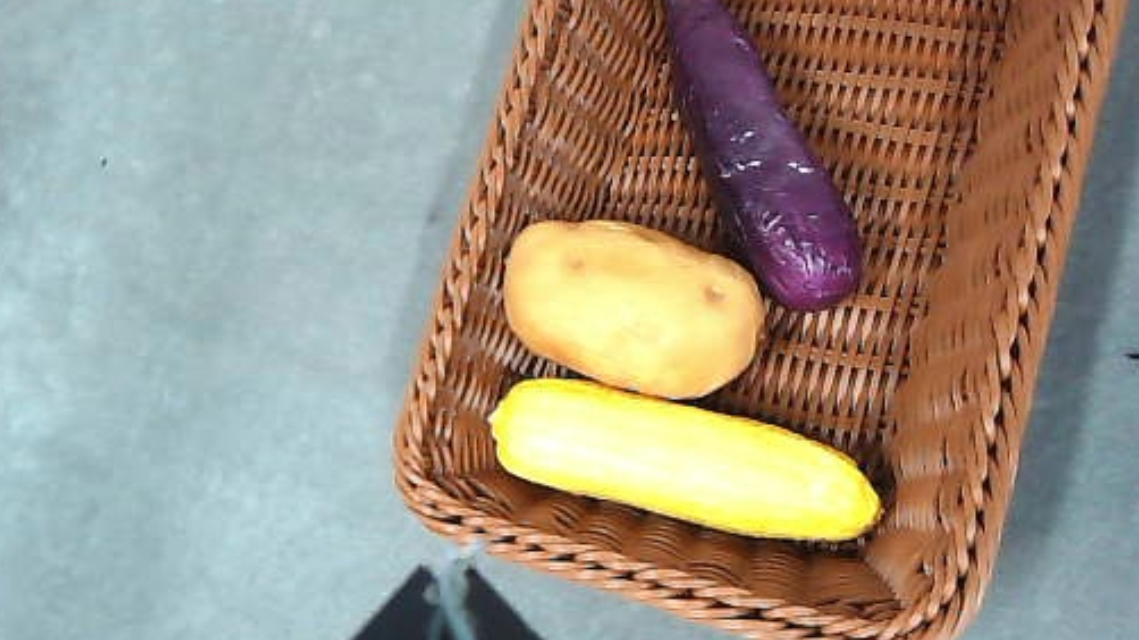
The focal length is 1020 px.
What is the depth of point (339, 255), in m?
0.465
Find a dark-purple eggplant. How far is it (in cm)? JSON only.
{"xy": [758, 130], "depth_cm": 35.7}
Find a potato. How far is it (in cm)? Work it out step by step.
Position in the image: (636, 307)
Endpoints: (505, 273), (756, 342)
Size in the image = √((756 - 505)² + (342 - 273)²) = 260 px
Real size ≈ 9.0 cm
Distance from the camera = focal length × real size / size in the image = 1020 × 9.0 / 260 = 35.3 cm
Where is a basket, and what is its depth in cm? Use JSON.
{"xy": [988, 416], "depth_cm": 29.6}
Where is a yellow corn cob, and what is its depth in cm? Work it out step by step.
Position in the image: (688, 464)
Endpoints: (493, 415), (881, 512)
Size in the image = √((881 - 493)² + (512 - 415)²) = 400 px
Real size ≈ 13.3 cm
Distance from the camera = focal length × real size / size in the image = 1020 × 13.3 / 400 = 33.9 cm
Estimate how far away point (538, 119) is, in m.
0.376
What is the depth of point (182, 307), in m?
0.486
